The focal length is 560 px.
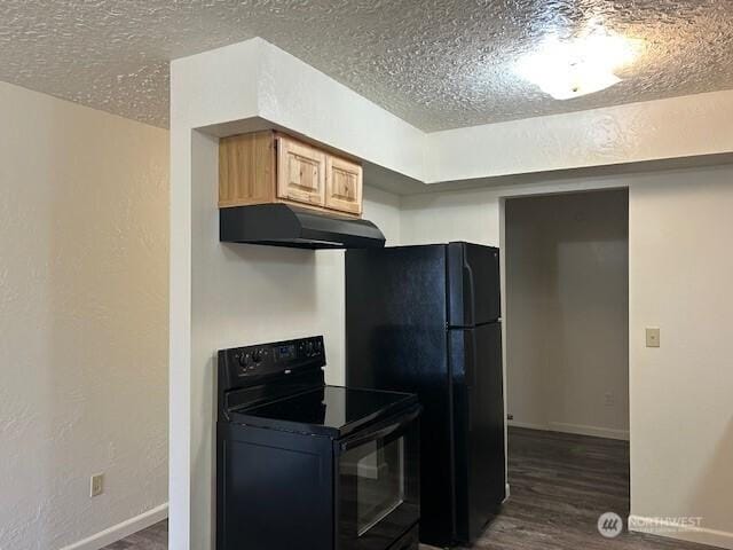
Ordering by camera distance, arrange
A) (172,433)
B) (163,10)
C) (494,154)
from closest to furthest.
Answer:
(163,10) < (172,433) < (494,154)

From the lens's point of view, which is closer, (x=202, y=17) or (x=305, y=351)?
(x=202, y=17)

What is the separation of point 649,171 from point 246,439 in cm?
258

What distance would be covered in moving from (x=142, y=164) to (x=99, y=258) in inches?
24.4

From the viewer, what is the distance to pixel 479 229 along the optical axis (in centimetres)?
366

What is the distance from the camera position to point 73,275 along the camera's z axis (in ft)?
9.27

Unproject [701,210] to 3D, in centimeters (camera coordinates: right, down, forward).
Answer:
(182, -35, 304)

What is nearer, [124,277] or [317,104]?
[317,104]

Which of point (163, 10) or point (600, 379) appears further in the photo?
point (600, 379)

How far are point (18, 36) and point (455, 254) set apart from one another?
6.78ft

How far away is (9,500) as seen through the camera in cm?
254

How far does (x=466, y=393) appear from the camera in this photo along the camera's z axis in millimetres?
2891

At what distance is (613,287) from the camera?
5004 millimetres

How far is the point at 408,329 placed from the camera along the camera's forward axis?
3.03 m

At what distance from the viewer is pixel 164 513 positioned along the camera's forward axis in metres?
3.34

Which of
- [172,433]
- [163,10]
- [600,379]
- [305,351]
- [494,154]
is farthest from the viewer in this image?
[600,379]

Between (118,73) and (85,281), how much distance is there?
3.58 ft

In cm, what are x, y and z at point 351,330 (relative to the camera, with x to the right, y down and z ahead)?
(-9, 32, 324)

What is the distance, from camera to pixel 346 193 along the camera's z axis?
8.81 ft

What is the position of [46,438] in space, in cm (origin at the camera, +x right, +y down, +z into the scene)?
(-154, 79, 270)

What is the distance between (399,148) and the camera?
10.2ft

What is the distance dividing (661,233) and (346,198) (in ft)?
5.92

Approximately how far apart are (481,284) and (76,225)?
7.04 ft
